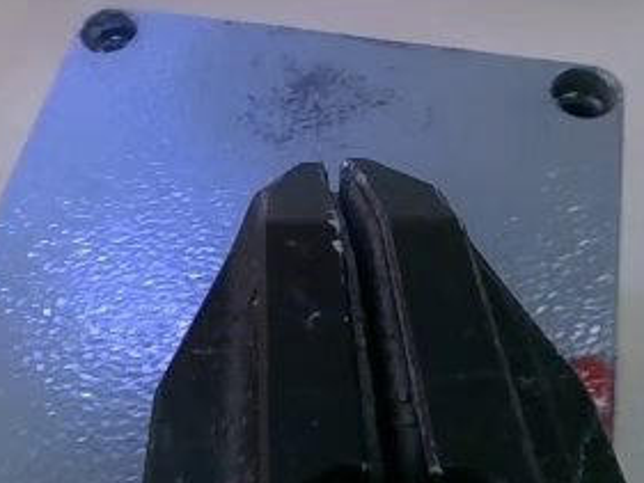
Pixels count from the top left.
[request] Check if the surface at 200,165 is closer to camera than the surface at 438,371. (yes/no)
[reply] No.
[request] Check if the lid at 136,236 is closer to camera than the surface at 344,252. (yes/no)
[reply] No.
[request] At what distance from the camera does the surface at 388,154 appear?
[reply] 10.9cm.
[request] What is the distance between the camera and the surface at 200,138?
[reply] 11.2cm.
